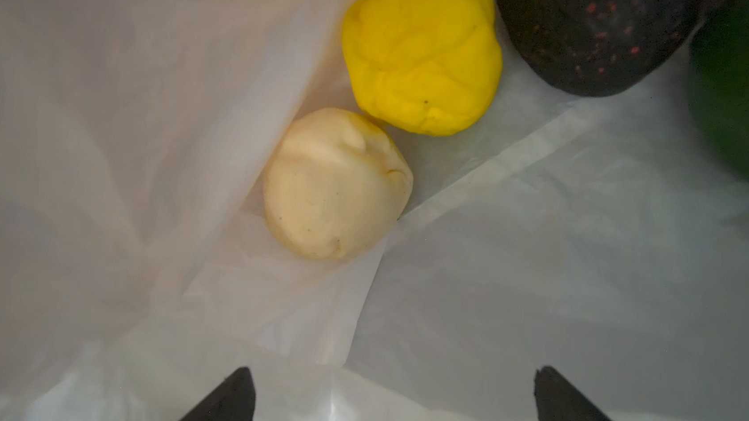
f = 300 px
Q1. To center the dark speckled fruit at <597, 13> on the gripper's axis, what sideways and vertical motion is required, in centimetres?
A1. The in-plane displacement from the gripper axis to the dark speckled fruit at <597, 13> amounts to 7 centimetres to the right and 10 centimetres up.

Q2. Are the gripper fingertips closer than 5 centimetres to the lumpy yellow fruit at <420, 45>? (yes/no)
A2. No.

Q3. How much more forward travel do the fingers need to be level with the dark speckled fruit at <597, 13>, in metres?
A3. The remaining forward travel before the fingers are even with the dark speckled fruit at <597, 13> is 0.06 metres.

